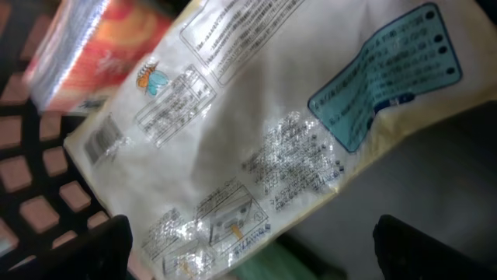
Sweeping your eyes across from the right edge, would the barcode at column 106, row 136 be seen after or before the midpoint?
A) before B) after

B)

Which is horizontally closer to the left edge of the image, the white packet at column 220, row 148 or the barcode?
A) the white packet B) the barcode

B)

